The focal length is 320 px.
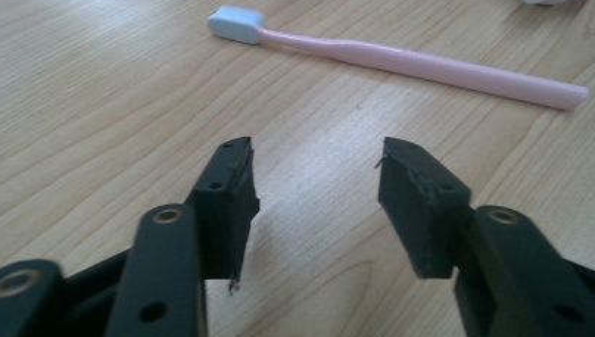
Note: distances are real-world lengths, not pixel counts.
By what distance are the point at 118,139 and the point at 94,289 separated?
9.9cm

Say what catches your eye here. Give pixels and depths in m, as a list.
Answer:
- toothbrush (398, 59): 0.159 m

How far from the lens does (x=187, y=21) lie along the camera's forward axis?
0.181 metres

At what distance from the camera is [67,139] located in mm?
148

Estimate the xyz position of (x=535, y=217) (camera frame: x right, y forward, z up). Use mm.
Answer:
(100, 133, -20)

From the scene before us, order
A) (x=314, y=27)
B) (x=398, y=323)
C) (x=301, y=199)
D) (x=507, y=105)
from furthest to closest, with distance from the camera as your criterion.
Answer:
(x=314, y=27) → (x=507, y=105) → (x=301, y=199) → (x=398, y=323)

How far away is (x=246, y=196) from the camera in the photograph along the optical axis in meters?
0.095

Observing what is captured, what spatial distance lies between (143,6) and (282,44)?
8.8 cm

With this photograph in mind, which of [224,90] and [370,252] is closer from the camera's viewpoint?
[370,252]

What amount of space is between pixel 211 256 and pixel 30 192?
0.359 ft

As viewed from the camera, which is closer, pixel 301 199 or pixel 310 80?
pixel 301 199

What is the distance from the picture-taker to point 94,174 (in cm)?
14.0

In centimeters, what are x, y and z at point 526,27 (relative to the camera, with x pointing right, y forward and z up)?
(13.0, 18.0, 8.0)

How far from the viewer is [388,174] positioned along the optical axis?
100mm

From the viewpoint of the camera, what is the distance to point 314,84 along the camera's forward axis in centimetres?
16.2

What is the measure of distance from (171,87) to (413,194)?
13.1 centimetres

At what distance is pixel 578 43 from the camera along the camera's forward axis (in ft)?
0.574

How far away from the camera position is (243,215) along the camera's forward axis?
0.091 meters
